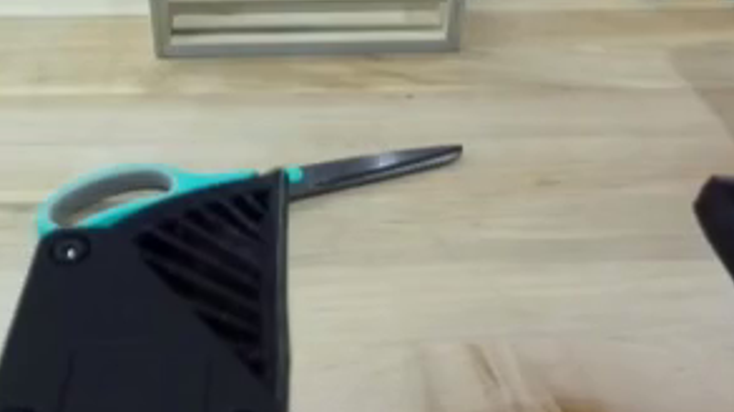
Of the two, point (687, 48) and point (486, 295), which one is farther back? Point (687, 48)
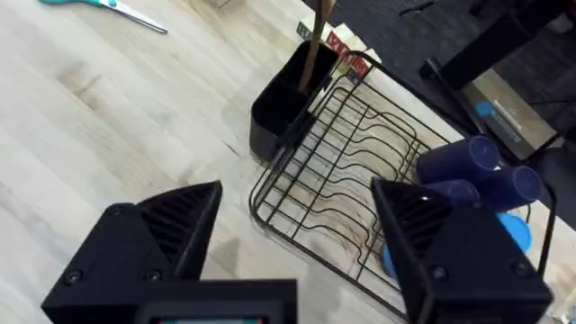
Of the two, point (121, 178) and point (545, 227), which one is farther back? Point (545, 227)
